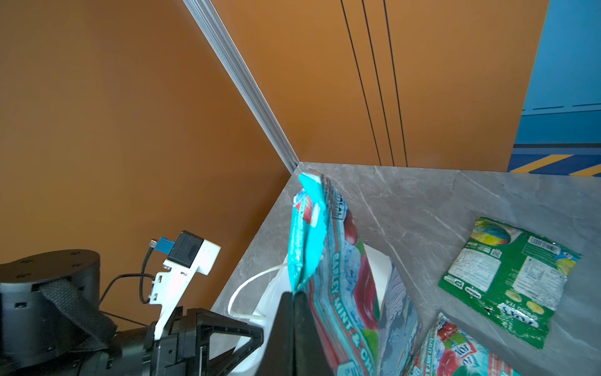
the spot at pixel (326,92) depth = 56.0 centimetres
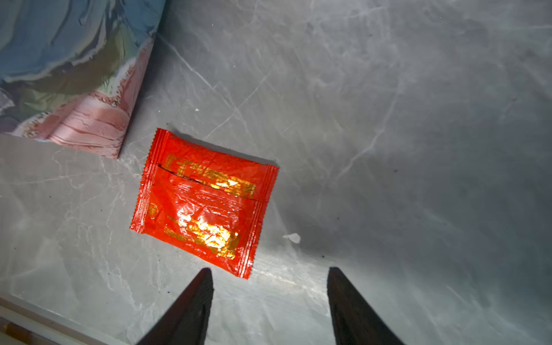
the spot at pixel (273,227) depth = 15.3 centimetres
